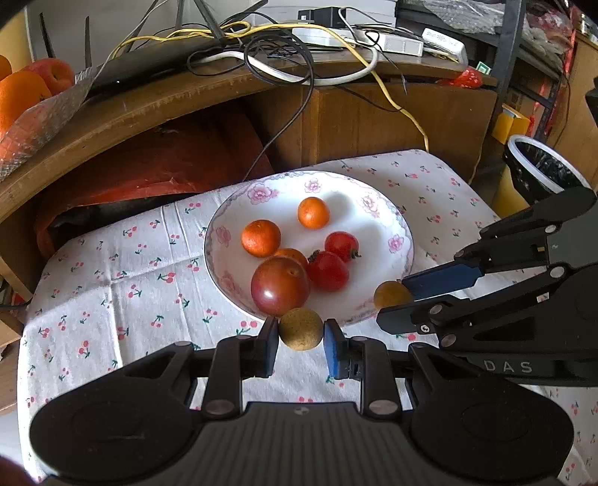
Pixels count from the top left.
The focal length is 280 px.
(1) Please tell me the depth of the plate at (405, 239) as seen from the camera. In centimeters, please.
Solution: 23.7 centimeters or so.
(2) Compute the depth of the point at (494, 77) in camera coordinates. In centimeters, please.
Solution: The point at (494, 77) sits about 39.4 centimeters away.
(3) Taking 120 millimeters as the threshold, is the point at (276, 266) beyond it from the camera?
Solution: yes
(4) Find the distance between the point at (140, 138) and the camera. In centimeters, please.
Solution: Somewhere near 30.2 centimeters.
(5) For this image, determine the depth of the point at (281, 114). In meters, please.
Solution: The point at (281, 114) sits about 0.374 meters away.
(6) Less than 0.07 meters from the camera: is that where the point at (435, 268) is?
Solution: no
